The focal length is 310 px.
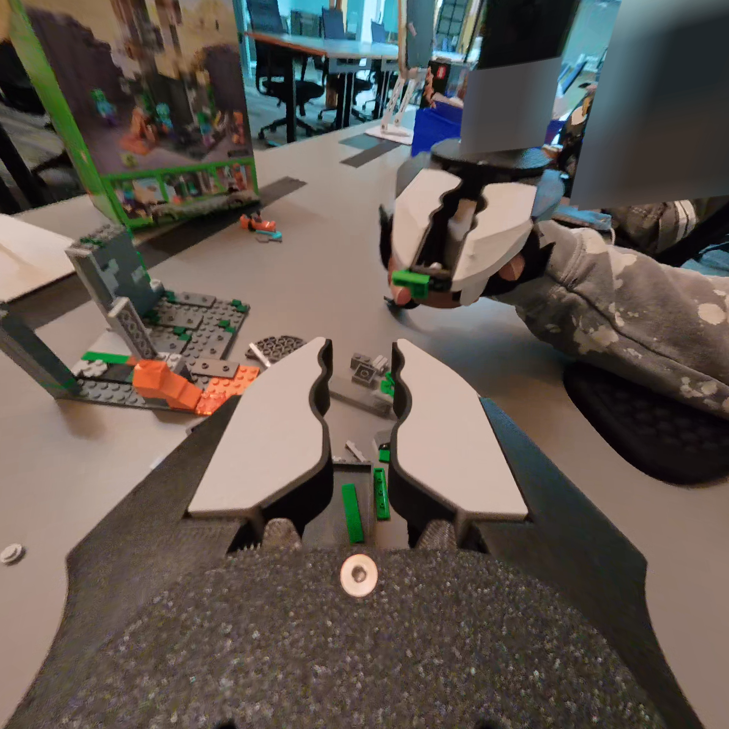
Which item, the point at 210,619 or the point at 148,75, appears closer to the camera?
the point at 210,619

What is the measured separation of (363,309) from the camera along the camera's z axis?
0.33 m

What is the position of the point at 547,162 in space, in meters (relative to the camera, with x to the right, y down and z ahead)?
(0.109, -0.121, 0.183)

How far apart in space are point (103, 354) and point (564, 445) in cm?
37.2

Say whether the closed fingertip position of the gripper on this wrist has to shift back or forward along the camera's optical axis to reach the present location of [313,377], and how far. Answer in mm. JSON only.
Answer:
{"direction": "back", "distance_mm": 44}

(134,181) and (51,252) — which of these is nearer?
(51,252)

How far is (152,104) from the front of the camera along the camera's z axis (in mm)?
326

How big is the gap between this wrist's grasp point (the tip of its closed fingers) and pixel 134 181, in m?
0.38

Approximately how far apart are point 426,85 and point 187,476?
3.615 ft

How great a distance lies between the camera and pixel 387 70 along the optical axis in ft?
11.47

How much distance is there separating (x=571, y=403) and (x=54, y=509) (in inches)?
14.99

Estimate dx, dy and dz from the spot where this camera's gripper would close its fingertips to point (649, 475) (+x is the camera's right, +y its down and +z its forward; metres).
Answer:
(0.223, 0.096, 0.095)

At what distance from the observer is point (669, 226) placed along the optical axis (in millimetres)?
701

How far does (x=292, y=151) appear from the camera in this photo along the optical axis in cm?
69.8

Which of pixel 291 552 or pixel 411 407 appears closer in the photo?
pixel 291 552

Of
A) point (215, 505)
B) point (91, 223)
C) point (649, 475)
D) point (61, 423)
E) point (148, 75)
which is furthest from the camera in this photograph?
point (91, 223)

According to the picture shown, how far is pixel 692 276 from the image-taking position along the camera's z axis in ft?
0.83

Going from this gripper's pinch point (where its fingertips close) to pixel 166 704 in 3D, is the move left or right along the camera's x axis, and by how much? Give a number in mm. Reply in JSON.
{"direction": "left", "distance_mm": 23}

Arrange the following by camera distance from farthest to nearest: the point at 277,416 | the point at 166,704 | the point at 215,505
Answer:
the point at 277,416 → the point at 215,505 → the point at 166,704

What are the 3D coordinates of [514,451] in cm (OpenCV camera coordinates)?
(3.7, 2.2, 7.6)

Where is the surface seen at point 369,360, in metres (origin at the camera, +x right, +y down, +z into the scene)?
(0.004, -0.003, 0.262)

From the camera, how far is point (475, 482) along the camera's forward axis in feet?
0.23

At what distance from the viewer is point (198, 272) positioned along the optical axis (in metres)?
0.33

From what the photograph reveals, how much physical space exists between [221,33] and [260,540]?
50.6 cm

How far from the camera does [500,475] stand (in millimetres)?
70

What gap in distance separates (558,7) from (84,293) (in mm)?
397
